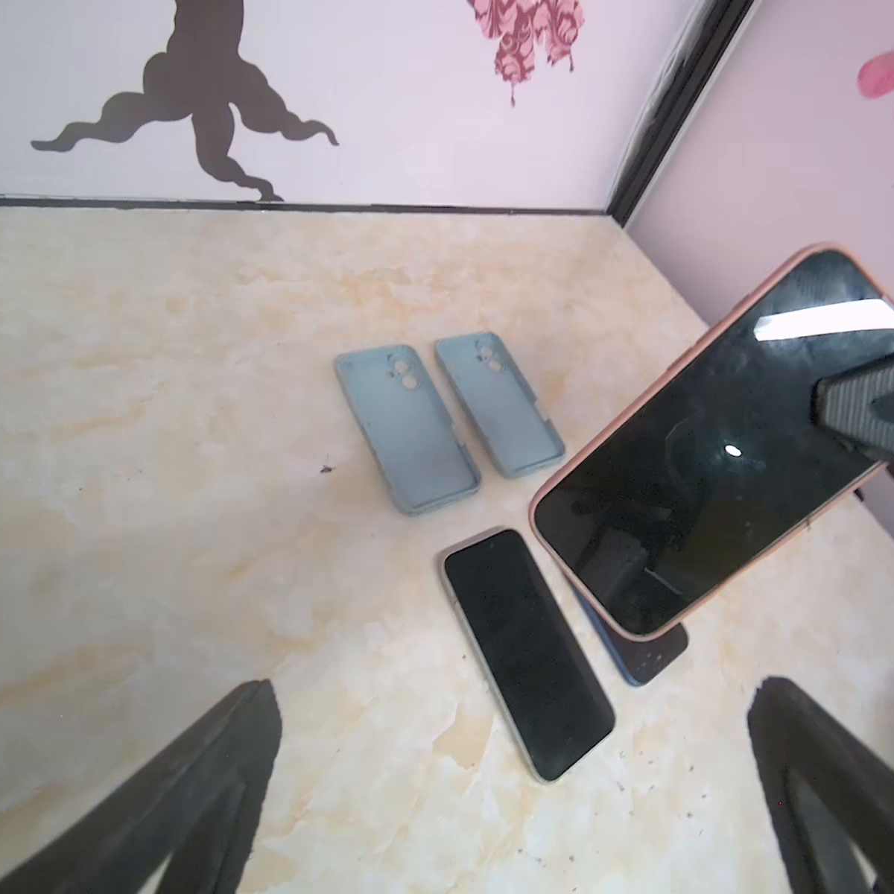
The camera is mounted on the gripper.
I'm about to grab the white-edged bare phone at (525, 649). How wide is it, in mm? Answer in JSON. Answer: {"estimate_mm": 72}
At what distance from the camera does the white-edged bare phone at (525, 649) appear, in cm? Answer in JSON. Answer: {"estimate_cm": 33.9}
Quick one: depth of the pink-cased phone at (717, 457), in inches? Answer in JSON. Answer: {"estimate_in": 7.4}
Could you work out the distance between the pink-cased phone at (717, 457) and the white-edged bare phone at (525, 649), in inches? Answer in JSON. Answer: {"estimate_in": 8.3}
